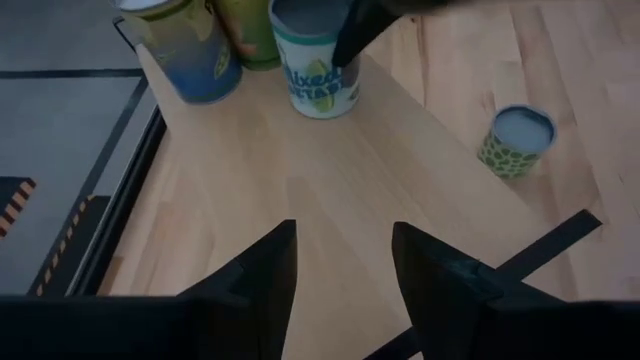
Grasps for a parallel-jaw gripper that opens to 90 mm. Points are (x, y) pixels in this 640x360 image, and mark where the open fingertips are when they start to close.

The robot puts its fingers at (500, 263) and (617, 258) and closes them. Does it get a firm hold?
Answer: No

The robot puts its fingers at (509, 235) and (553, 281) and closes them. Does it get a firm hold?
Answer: Yes

